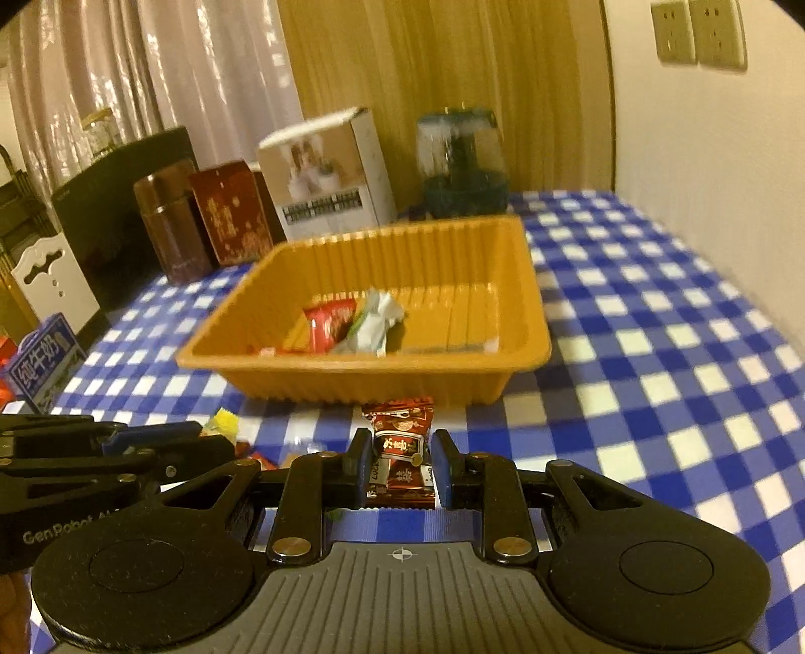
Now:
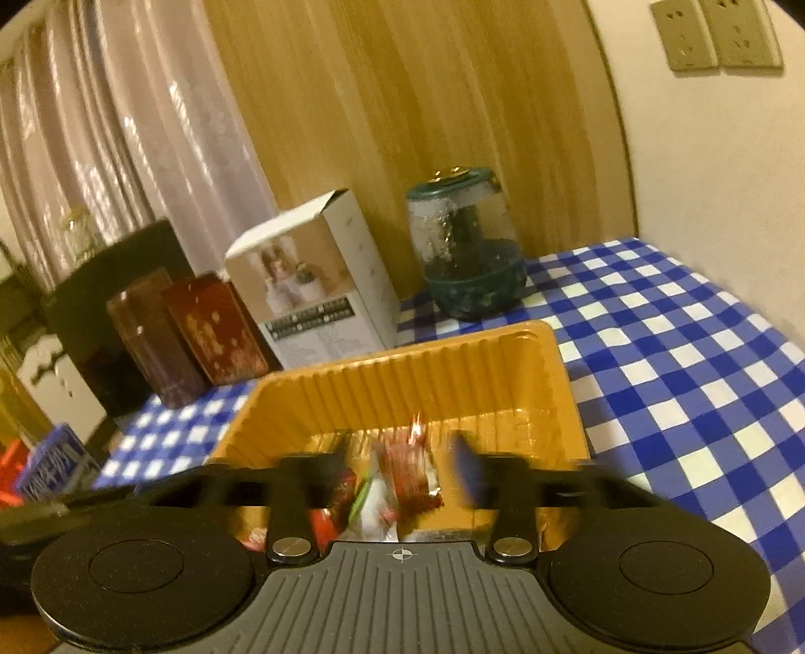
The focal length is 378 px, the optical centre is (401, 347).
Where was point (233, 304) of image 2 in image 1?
[254, 191]
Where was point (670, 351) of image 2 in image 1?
[621, 268]
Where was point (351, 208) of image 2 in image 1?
[370, 124]
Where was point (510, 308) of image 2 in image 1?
hidden
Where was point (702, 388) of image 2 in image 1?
[643, 294]
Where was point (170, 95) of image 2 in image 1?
[198, 17]
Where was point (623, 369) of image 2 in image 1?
[578, 273]
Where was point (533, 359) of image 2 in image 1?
[504, 243]
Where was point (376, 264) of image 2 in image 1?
[382, 173]
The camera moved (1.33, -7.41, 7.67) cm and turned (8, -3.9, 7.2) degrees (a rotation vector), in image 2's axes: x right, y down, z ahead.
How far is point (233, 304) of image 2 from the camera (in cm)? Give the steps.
Match in image 1: (254, 191)
Lens distortion: too large to triangulate
Depth ≈ 44.1 cm
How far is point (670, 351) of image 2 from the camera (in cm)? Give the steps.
Match in image 1: (621, 268)
Lens distortion: too large to triangulate
Depth ≈ 28.4 cm
